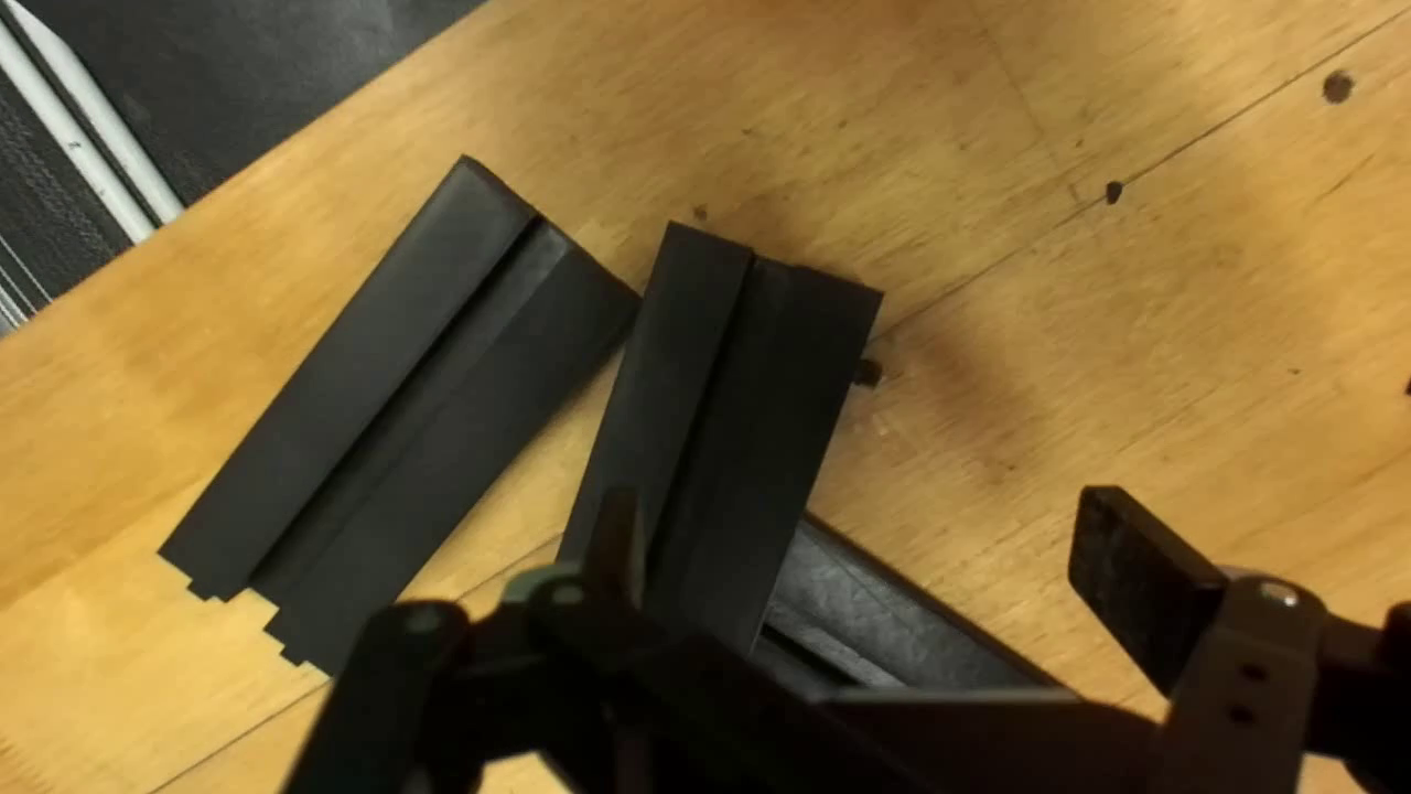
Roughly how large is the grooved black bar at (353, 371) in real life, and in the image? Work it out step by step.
Real size ≈ 15.0 cm
Endpoints: (192, 579), (501, 183)
Size in the image = √((501 − 192)² + (579 − 183)²) = 502 px
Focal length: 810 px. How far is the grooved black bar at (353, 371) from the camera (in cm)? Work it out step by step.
Depth = focal length × real size / size in the image = 810 × 15.0 / 502 = 24.2 cm
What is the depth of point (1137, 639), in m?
0.137
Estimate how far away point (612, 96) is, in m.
0.231
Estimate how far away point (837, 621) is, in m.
0.251
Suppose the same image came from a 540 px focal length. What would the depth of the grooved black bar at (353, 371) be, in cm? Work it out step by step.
Depth = focal length × real size / size in the image = 540 × 15.0 / 502 = 16.1 cm
